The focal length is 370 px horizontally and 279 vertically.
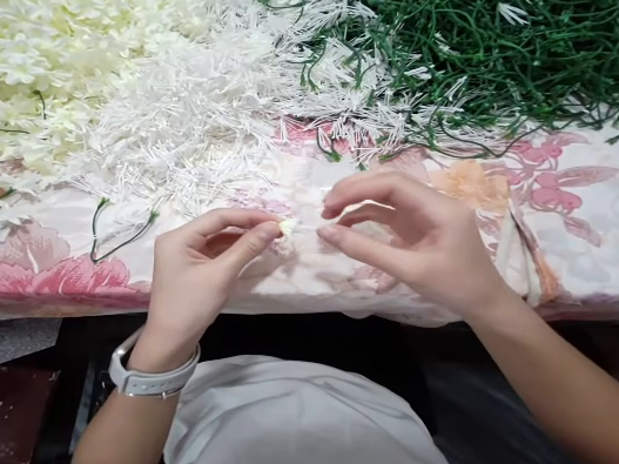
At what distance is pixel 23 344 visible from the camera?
978 mm

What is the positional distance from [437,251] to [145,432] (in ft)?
0.832

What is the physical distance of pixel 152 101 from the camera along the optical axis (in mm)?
277

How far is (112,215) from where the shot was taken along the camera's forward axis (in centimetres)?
28.4

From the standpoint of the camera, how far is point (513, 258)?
0.295 m

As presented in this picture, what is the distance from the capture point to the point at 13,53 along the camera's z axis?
0.812ft

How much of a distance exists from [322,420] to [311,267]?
182 millimetres

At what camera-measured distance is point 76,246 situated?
0.885ft

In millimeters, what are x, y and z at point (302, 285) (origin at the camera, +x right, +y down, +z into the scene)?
(-7, 50, 275)

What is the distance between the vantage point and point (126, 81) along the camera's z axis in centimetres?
28.4

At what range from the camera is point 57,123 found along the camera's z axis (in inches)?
10.67

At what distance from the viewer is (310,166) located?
1.008ft

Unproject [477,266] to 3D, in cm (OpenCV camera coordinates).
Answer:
(8.7, 2.3, 22.1)

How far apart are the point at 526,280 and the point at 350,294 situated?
0.119 meters

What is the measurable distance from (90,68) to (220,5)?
15.0cm

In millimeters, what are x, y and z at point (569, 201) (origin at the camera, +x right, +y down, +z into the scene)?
(191, -33, 319)
